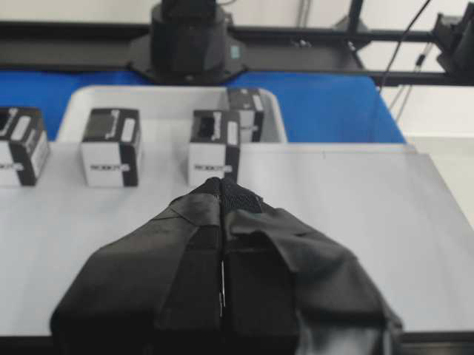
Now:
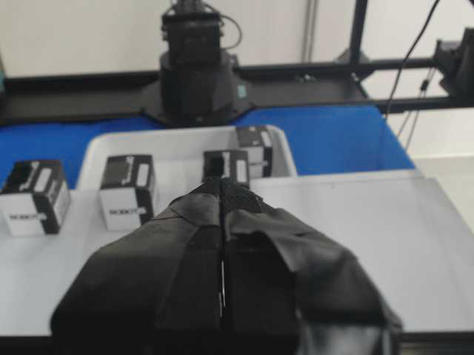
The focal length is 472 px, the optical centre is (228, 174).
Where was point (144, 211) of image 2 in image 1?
[127, 168]
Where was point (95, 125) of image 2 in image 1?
[79, 76]
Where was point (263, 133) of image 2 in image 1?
[255, 97]
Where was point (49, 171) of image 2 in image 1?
[28, 119]
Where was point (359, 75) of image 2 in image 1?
[355, 45]
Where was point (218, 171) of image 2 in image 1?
[207, 131]
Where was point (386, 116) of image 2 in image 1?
[380, 88]
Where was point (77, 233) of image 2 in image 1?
[55, 187]
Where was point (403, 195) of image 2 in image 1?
[395, 169]
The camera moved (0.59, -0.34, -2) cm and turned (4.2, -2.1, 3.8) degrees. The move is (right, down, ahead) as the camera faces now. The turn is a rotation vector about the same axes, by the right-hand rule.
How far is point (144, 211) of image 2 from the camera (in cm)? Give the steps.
Match in image 1: (127, 168)
Lens distortion: small
With the camera's turn undone = (127, 168) rotated by (-4.2, 2.1, -3.8) degrees = (146, 209)
Disparity in x = 146 - 144 = 2 px, too small to triangulate
Depth by eye ≈ 45.7 cm
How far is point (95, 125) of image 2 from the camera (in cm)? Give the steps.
Match in image 1: (79, 76)
Lens distortion: small
With the camera's turn undone = (79, 76) rotated by (-4.2, 2.1, -3.8) degrees = (95, 122)
Disparity in y = 122 - 125 = -3 px, too small to triangulate
Depth by eye ≈ 78.4 cm
